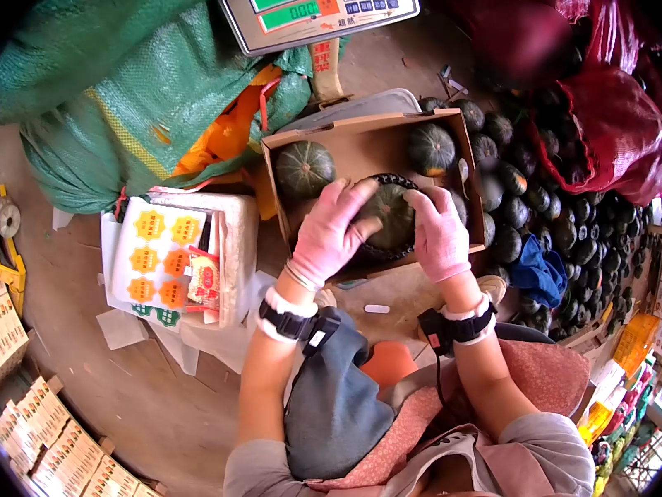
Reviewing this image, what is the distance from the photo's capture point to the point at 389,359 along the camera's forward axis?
1.927ft

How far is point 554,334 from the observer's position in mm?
627

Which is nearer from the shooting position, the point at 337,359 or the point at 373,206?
the point at 337,359

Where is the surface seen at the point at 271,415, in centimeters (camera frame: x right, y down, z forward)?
(-7.2, 19.9, 24.9)

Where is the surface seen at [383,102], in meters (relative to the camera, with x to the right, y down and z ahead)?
(0.100, -0.279, 0.418)

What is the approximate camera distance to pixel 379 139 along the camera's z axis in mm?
423

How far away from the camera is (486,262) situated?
563 millimetres

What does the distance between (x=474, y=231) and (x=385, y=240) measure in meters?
0.191

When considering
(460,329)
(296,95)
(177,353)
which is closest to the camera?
(460,329)

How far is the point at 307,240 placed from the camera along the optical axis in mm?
327

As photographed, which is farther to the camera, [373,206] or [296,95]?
[296,95]

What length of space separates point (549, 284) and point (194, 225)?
839 mm

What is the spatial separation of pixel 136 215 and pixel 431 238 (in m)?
0.426

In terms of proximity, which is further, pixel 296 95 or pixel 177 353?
pixel 177 353

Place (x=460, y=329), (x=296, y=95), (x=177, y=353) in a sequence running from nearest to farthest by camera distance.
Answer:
(x=460, y=329) → (x=296, y=95) → (x=177, y=353)

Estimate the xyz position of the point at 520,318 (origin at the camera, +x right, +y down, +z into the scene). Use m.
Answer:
(0.612, 0.224, 0.629)

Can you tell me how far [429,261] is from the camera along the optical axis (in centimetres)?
31.0

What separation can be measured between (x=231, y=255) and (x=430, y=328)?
0.334m

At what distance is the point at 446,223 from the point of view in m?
0.291

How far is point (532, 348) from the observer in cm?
28.5

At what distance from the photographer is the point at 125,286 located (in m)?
0.339

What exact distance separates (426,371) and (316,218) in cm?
31.8

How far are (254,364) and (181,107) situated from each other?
0.340 m
